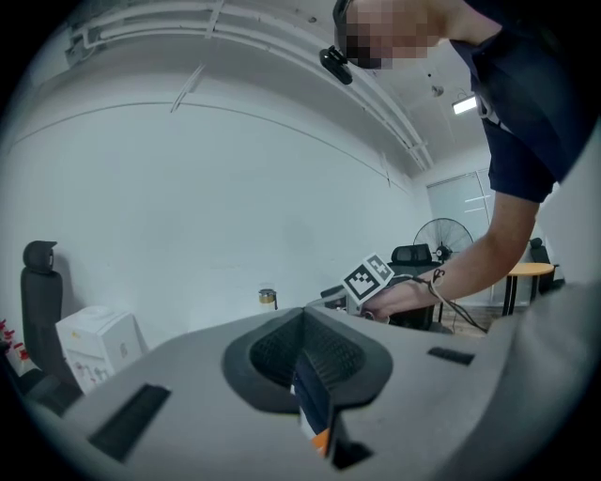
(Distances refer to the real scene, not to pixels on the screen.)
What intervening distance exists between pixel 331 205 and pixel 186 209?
38.26 inches

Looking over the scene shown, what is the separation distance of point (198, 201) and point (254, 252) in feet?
1.352

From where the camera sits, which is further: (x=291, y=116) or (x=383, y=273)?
(x=291, y=116)

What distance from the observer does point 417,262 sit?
3.187 feet

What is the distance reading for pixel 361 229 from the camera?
1.268m

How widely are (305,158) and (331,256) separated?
0.797m

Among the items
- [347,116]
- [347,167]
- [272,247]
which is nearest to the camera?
[272,247]

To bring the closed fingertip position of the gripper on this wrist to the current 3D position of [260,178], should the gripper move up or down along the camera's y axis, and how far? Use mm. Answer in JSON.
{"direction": "up", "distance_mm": 437}

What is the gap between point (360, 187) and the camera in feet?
4.434

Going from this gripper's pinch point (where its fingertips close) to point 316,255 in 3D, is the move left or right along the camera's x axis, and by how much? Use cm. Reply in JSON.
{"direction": "right", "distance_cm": 9.6}

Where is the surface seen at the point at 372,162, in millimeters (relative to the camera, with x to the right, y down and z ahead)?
(914, -1007, 1597)

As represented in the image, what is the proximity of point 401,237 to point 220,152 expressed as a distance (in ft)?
7.351

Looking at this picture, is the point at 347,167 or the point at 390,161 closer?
the point at 347,167

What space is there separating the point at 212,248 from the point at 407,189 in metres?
3.036

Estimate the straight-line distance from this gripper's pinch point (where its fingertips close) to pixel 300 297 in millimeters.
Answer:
831

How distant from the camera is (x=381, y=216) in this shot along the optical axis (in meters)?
1.514

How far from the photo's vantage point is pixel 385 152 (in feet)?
6.368

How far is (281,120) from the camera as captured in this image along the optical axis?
0.946 meters

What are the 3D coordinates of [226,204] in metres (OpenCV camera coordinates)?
(-0.413, -0.192, 0.711)

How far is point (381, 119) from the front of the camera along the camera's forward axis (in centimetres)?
130.4

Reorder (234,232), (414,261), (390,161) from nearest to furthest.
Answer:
1. (234,232)
2. (414,261)
3. (390,161)

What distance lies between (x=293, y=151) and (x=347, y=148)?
746mm

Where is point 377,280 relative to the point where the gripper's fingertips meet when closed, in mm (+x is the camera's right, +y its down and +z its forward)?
(128, 21, 123)

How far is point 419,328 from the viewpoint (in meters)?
0.776

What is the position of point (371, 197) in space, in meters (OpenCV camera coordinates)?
(0.768, -0.462, 1.443)

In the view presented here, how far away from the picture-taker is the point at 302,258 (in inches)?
36.14

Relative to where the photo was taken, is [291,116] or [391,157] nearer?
[291,116]
